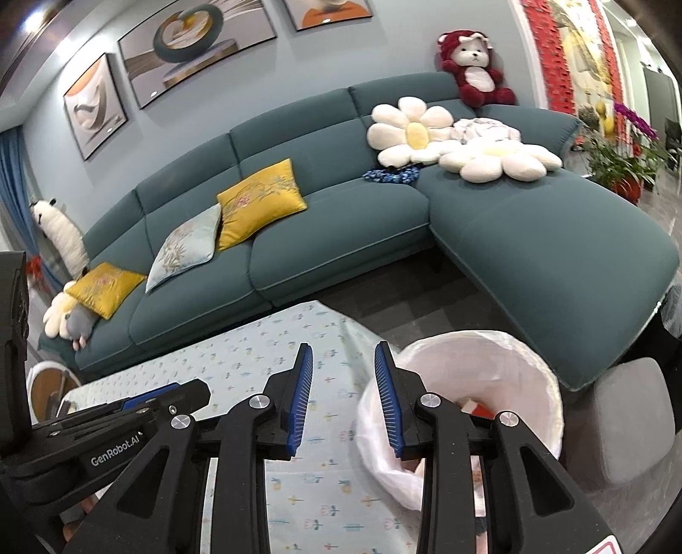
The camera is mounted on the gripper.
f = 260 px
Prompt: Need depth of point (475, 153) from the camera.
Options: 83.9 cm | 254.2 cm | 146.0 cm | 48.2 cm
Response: 83.9 cm

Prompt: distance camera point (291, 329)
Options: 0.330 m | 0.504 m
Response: 0.504 m

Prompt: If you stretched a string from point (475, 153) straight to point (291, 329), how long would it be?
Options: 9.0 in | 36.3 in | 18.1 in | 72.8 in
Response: 36.3 in

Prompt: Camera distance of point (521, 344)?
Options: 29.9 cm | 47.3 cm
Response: 29.9 cm

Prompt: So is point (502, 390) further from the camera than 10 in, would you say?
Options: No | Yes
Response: Yes

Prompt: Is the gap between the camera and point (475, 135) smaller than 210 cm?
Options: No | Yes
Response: Yes

